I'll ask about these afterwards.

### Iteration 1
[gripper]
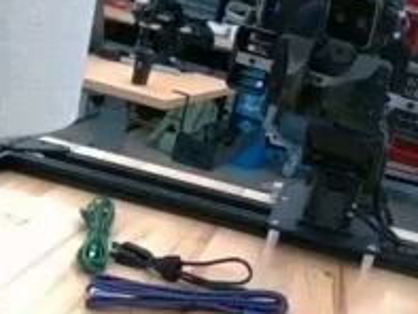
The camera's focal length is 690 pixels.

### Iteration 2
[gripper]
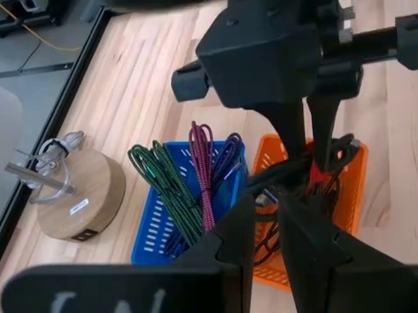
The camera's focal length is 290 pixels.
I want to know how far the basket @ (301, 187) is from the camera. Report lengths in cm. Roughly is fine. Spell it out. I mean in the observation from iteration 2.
Twenty-one centimetres.
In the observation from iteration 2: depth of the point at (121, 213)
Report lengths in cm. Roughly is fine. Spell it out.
Forty-four centimetres.

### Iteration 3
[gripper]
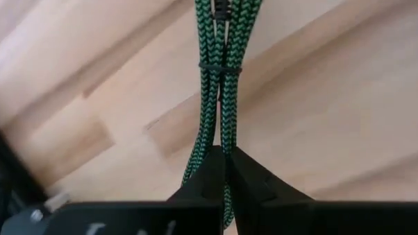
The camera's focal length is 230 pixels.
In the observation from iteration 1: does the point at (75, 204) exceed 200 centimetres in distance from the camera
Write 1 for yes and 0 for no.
0
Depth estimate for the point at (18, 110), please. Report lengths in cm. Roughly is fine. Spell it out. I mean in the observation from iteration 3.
Eighteen centimetres.
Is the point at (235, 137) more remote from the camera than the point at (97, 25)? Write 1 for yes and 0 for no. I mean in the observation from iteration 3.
0
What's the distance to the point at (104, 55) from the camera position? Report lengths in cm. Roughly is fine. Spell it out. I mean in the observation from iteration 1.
Two hundred forty-three centimetres.
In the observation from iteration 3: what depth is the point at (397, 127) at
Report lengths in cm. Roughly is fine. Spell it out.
Twelve centimetres.
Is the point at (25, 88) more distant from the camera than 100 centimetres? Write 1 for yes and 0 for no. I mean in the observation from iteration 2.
1
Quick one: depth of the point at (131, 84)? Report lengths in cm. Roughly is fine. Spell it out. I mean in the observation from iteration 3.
Fifteen centimetres.
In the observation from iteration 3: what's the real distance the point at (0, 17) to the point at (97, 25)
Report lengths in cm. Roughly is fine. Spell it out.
Eight centimetres.
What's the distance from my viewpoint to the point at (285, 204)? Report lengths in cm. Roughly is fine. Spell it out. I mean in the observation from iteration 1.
Seventy-nine centimetres.
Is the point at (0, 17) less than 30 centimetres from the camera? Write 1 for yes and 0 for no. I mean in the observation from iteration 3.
1
